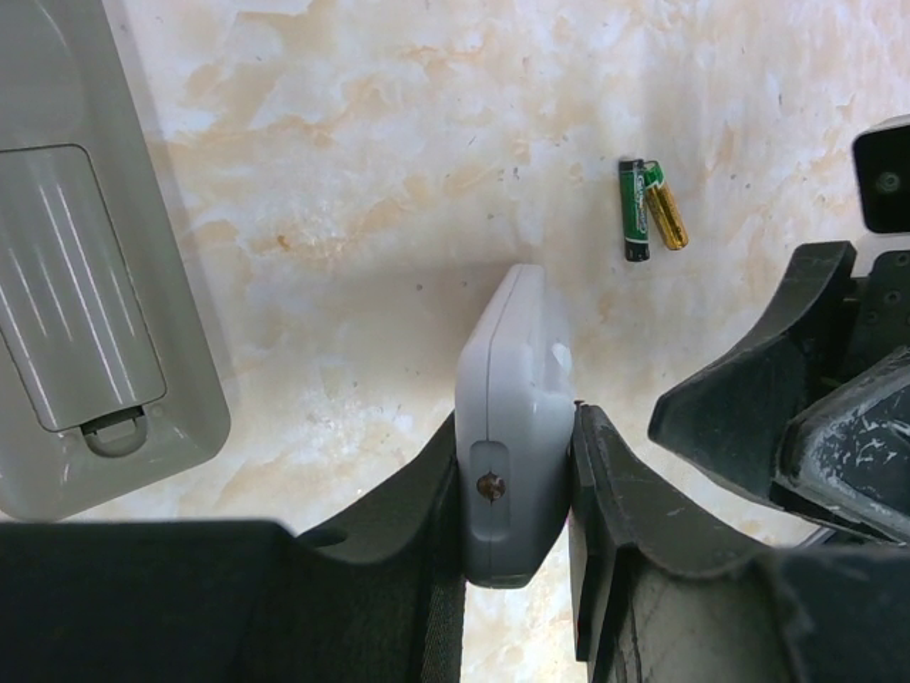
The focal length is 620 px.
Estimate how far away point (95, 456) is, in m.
0.132
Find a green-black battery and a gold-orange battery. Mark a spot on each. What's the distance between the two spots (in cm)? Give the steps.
Green-black battery: pixel (629, 167), depth: about 25.5 cm
Gold-orange battery: pixel (657, 195), depth: about 26.9 cm
Offset across the image: about 1.7 cm
Depth offset = 26.9 - 25.5 = 1.4 cm
Distance = sqrt(offset across the image^2 + depth offset^2) = sqrt(1.7^2 + 1.4^2) = 2.2 cm
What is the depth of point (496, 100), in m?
0.214
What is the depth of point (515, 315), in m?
0.127
